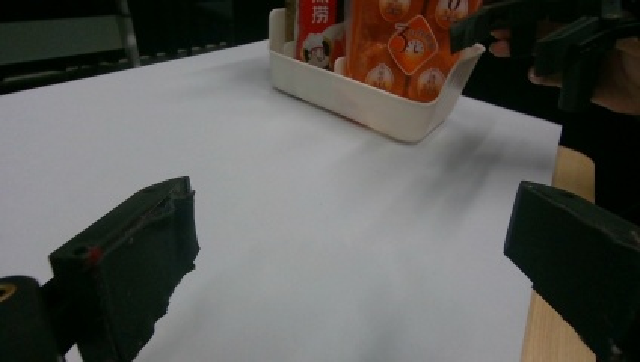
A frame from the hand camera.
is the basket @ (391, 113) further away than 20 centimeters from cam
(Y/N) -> Y
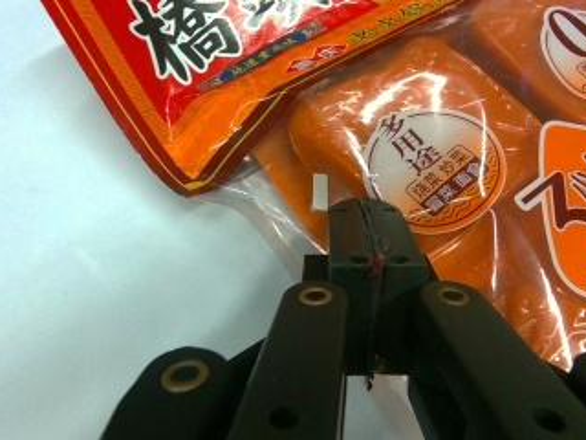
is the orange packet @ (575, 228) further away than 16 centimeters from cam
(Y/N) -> N
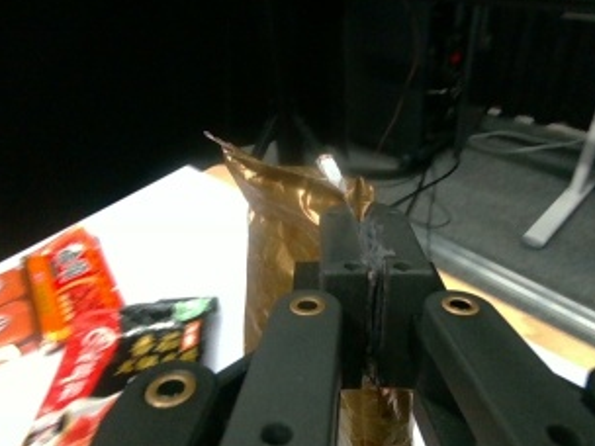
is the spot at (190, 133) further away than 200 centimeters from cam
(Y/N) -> N
